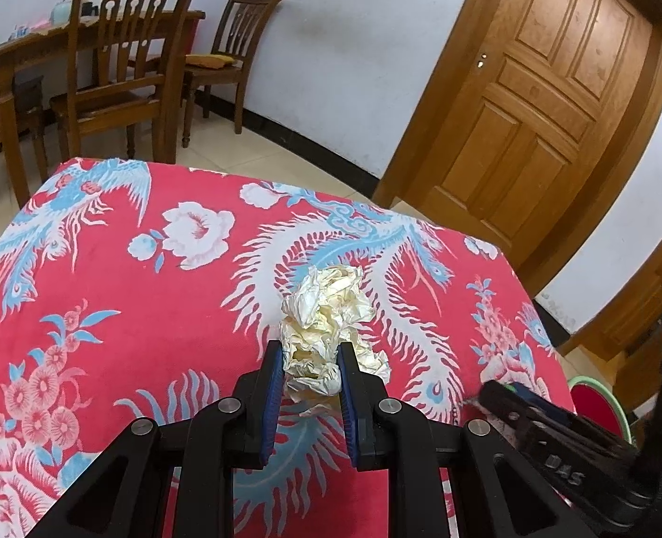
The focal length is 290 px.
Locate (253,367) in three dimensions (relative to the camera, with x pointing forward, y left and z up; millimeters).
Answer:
(150, 42, -54)

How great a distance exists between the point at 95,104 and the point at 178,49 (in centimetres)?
39.5

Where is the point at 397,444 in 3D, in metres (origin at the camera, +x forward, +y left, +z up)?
(0.061, -0.017, -0.043)

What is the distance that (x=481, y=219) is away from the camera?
4.591 feet

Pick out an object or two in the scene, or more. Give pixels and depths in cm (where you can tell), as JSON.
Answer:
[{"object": "red phoenix-patterned tablecloth", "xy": [131, 310], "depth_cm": 14.2}, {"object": "wooden door", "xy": [546, 107]}]

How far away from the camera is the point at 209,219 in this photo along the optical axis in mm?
216

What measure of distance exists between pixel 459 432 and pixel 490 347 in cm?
19.5

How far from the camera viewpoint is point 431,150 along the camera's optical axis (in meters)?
1.381

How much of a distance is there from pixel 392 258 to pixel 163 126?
1.015 m

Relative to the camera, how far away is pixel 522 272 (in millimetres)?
1324

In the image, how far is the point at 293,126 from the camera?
1509mm

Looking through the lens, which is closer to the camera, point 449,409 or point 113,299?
point 113,299

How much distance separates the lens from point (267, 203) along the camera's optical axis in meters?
0.255

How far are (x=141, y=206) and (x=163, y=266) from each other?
0.236ft

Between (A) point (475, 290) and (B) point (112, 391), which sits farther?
(A) point (475, 290)

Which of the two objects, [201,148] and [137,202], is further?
[201,148]

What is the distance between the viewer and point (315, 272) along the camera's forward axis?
13.5cm

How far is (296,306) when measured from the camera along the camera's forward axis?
11.6 centimetres
